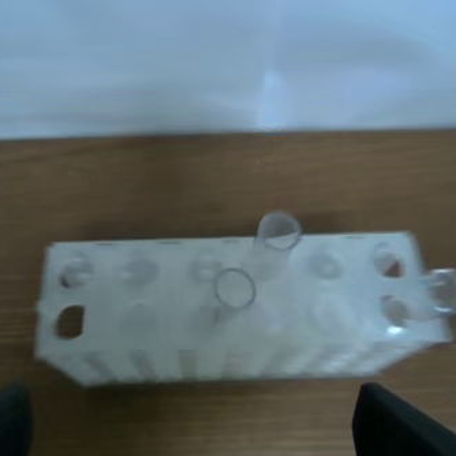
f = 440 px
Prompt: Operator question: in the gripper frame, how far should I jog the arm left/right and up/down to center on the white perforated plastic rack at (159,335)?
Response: 1.7 centimetres to the left, then 4.9 centimetres down

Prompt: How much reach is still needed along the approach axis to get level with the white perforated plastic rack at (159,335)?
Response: 8.9 centimetres

